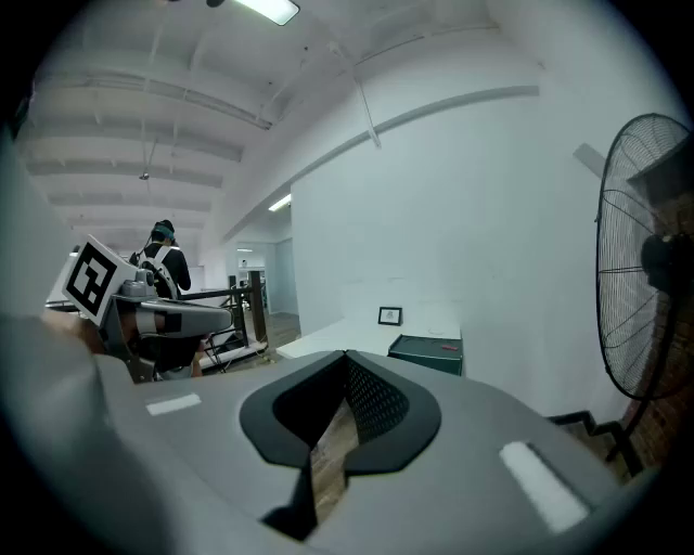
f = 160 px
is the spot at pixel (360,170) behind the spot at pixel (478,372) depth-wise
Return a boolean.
true
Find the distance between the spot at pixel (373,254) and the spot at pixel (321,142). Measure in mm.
around 1116 millimetres
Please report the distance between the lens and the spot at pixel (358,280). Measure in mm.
around 1133 millimetres
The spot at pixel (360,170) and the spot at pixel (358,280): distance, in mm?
around 798 millimetres
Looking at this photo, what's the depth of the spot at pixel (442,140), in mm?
around 740 millimetres
